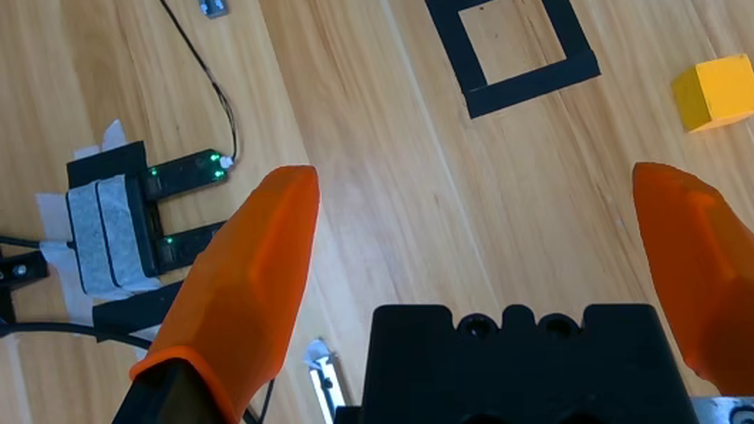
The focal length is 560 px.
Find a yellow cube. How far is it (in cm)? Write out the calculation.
Pixel: (716, 91)
Edge pixels: (706, 62), (727, 123)
Size in the image = sqrt((727 - 706)**2 + (123 - 62)**2) = 65 px
Physical size ~ 4.3 cm
Depth = focal length * physical size / size in the image = 560 * 4.3 / 65 = 37.0 cm
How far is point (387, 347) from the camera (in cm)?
7.7
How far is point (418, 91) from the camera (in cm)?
40.9
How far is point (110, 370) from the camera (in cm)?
37.1
